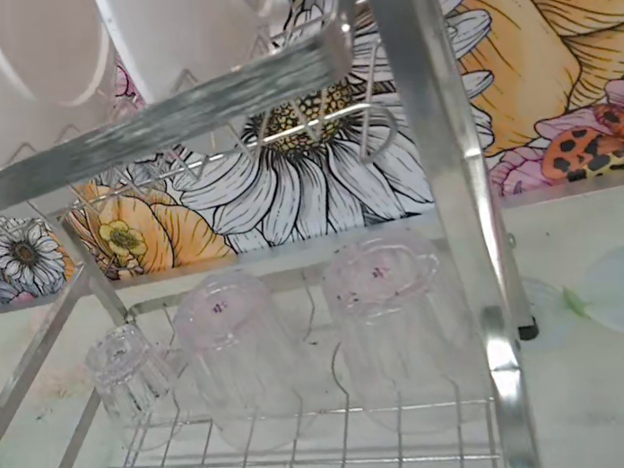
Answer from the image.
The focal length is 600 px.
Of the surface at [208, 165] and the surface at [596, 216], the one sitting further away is the surface at [208, 165].
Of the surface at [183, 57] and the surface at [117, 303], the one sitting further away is the surface at [117, 303].
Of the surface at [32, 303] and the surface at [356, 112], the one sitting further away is the surface at [32, 303].
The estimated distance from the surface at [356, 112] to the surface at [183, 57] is 43.8 centimeters.
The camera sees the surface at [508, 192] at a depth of 64.5 centimeters.
